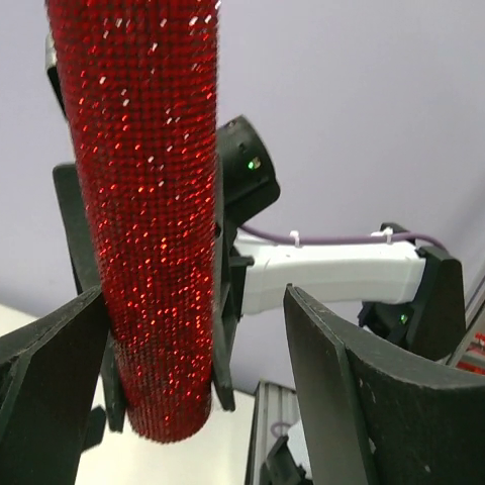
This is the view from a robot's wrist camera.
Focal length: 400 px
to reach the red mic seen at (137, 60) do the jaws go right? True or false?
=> False
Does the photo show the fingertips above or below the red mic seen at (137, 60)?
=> Below
